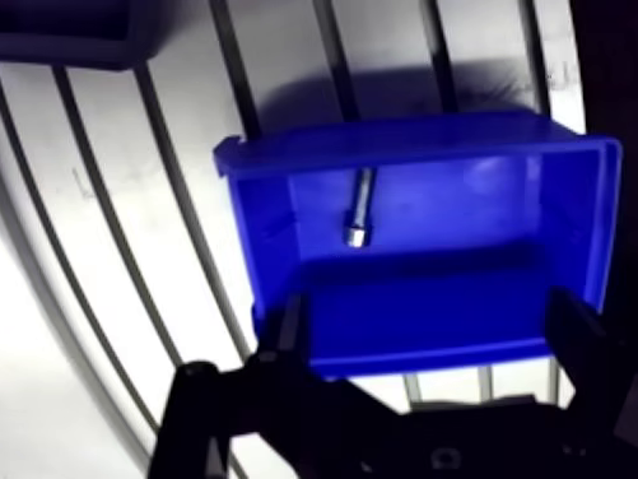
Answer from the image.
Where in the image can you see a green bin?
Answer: I'd need a view that shows the green bin, and this one doesn't.
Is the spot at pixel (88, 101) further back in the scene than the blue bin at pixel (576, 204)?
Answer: yes
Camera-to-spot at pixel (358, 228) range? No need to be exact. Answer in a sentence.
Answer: Its depth is about 247 mm.
